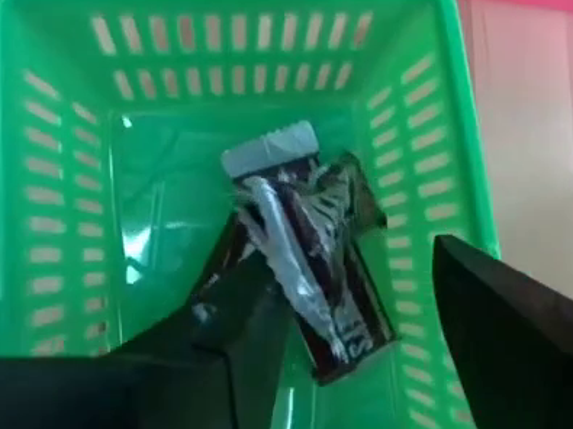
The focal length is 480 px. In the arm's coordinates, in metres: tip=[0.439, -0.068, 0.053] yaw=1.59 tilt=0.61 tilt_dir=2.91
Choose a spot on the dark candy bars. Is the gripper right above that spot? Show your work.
Dark candy bars: pixel (301, 257)
Spot straight below the gripper: (341, 270)
Gap right in the image ~ -0.013 m
Gap up in the image ~ 0.003 m
Image right, in the arm's axes = (cos(yaw), sin(yaw)) = (cos(1.59), sin(1.59)) = (-0.019, 1.000)
Image up, in the arm's axes = (-sin(yaw), cos(yaw)) = (-1.000, -0.019)
Move = gap right * image right + gap up * image up = -0.013 * (-0.019, 1.000) + 0.003 * (-1.000, -0.019) = (-0.003, -0.013) m
Target = tip + move = (0.439, -0.068) + (-0.003, -0.013) = (0.436, -0.081) m
Distance to move = sqrt((-0.003)**2 + (-0.013)**2) = 0.013 m
Lined up (within 0.02 m)? 0.013 < 0.02, so yes
